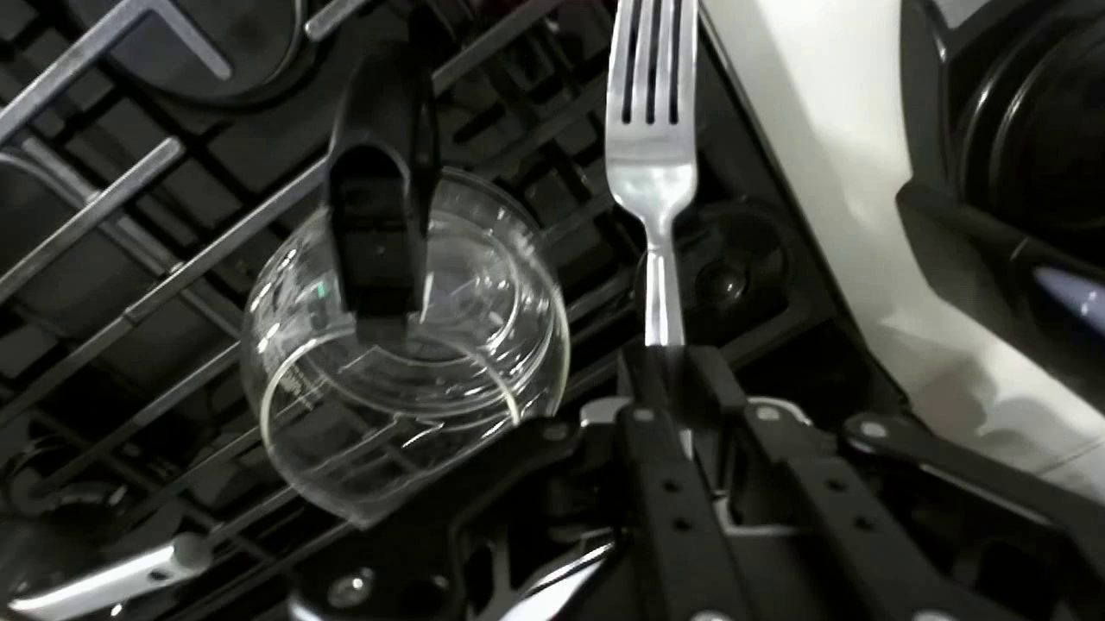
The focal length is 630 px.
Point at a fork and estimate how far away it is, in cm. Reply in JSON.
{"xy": [652, 163], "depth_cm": 18.3}
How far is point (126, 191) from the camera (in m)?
0.323
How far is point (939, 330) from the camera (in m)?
0.484
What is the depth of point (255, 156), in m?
0.360
